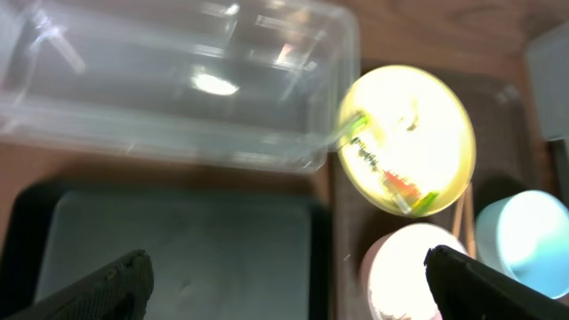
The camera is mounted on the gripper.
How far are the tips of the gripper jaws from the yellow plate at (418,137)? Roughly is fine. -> My estimate: 33 centimetres.
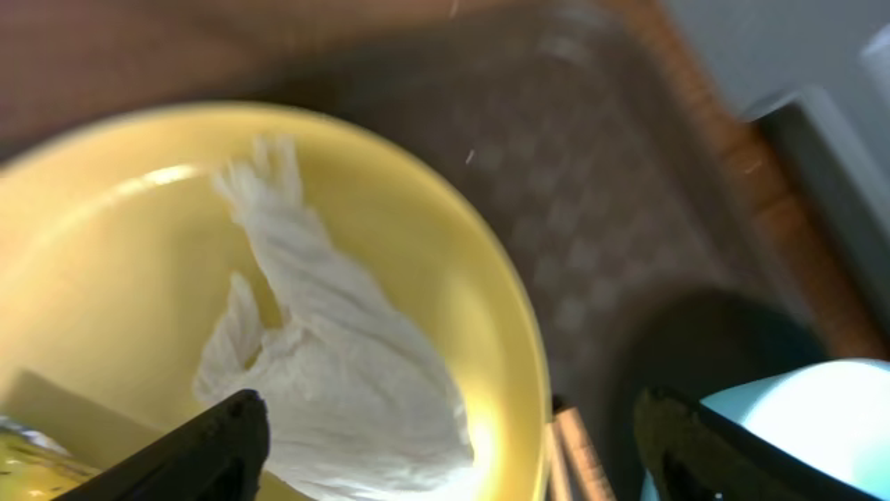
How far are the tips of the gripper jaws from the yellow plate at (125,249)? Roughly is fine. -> My estimate: 11 centimetres.
